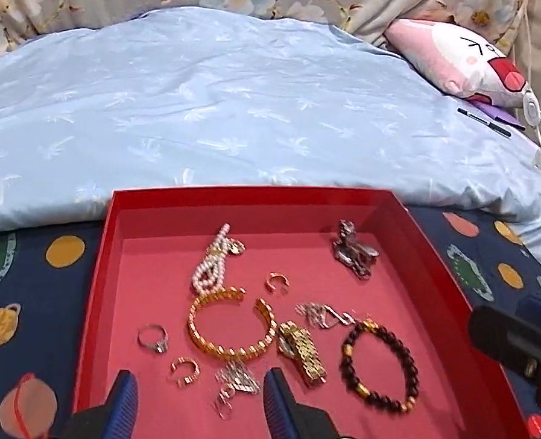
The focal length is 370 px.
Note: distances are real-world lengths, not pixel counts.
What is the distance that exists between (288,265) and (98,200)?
0.17 m

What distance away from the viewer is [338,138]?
0.44 meters

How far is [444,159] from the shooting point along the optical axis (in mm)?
459

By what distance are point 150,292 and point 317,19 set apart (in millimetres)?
1030

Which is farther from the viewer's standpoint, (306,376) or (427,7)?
(427,7)

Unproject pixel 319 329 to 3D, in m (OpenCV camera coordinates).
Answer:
(0.036, 0.075, 0.250)

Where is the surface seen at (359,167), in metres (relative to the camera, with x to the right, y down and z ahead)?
(0.096, -0.057, 0.387)

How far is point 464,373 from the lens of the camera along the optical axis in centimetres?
21.4

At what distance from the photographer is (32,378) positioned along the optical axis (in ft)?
0.60

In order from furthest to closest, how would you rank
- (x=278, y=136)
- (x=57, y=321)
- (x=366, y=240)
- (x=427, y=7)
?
(x=427, y=7) → (x=278, y=136) → (x=366, y=240) → (x=57, y=321)

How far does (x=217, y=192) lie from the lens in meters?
0.29

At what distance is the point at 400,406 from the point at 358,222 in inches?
6.90

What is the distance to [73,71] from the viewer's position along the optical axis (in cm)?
58.3

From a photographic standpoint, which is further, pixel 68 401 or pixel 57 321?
pixel 57 321

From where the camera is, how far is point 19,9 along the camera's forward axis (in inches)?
28.43

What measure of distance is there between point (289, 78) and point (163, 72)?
0.22 m

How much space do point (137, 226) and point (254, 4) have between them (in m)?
0.91

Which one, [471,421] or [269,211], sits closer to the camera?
[471,421]

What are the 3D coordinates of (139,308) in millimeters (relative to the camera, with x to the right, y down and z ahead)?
(-91, 61, 240)

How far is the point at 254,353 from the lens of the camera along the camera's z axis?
0.729ft

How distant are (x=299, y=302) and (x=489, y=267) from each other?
0.23m

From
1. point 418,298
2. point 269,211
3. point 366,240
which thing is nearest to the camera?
point 418,298

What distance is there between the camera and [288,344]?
0.754ft
